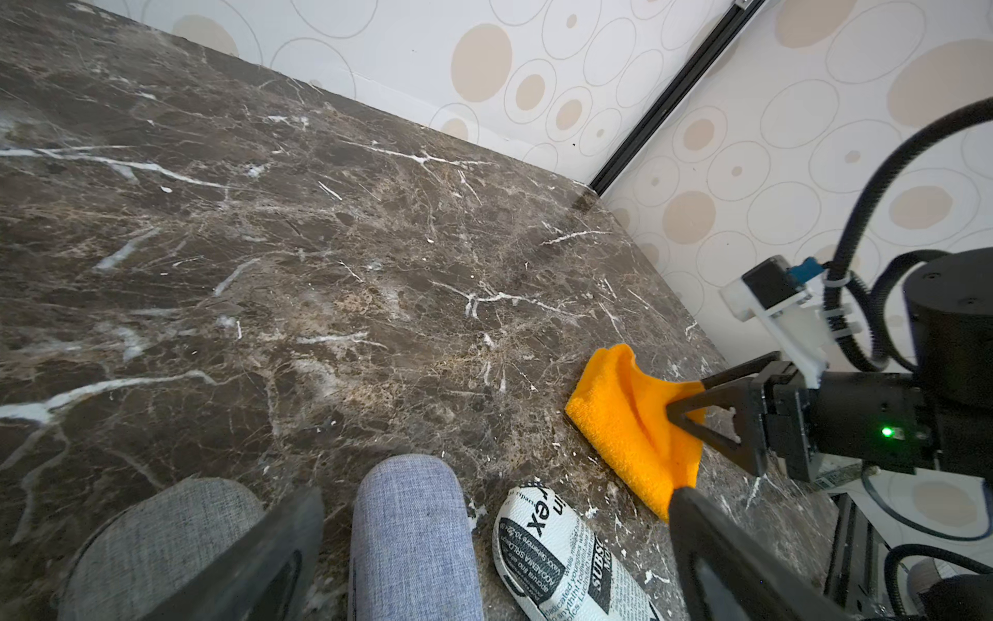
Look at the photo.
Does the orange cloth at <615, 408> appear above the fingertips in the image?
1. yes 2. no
1.
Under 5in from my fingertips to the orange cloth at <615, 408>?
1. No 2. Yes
1.
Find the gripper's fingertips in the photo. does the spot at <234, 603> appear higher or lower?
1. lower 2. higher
1.
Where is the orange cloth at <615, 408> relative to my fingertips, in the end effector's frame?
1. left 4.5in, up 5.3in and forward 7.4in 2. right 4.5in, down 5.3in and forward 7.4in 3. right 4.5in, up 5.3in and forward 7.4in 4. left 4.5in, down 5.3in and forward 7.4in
2.
